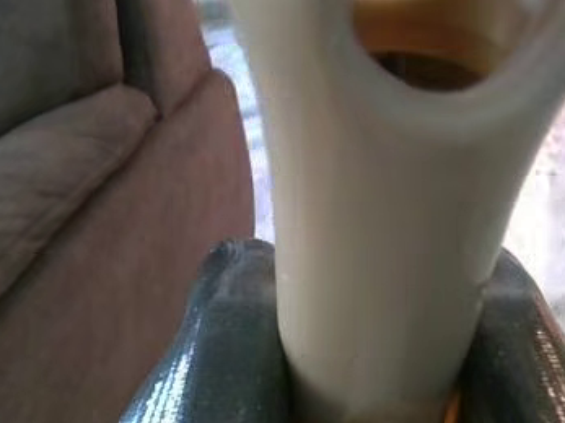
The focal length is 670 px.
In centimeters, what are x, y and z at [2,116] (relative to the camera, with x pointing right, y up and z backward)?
(-37.9, 12.9, -91.5)

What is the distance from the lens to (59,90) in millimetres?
910

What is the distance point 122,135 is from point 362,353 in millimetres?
874

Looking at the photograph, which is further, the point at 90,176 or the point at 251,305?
the point at 90,176

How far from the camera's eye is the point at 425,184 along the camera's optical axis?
0.072 metres

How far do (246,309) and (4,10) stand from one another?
93.5 cm

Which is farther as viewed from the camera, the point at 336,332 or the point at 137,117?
the point at 137,117

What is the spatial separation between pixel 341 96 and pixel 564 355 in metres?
0.035

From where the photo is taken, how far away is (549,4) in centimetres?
7.0

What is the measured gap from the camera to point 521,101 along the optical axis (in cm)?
7.3

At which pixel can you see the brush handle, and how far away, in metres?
(391, 165), 0.072 metres

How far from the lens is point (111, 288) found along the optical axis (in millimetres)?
868

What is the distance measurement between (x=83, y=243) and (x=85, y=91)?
223 mm

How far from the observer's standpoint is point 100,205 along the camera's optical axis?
85.7cm

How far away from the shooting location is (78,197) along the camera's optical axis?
83.2 centimetres

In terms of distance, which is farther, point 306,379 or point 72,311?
point 72,311

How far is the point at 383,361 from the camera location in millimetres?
63

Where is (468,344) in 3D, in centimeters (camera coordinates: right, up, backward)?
(1.9, -1.4, -6.7)
